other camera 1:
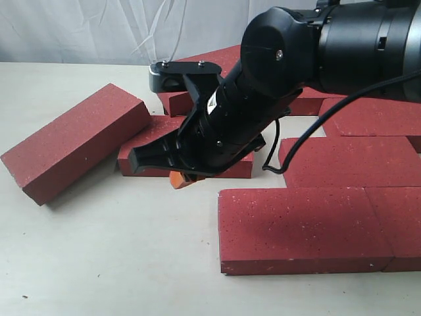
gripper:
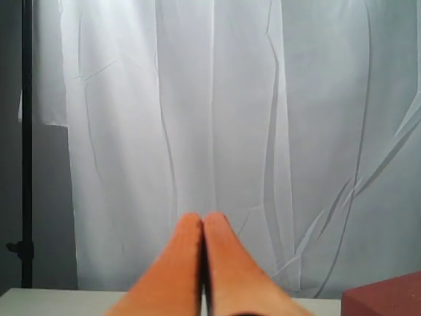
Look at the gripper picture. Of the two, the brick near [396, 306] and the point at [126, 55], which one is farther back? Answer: Of the two, the brick near [396, 306] and the point at [126, 55], the farther is the point at [126, 55].
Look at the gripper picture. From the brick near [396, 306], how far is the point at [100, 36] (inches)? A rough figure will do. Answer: The direct distance between the brick near [396, 306] and the point at [100, 36] works out to 25 in.
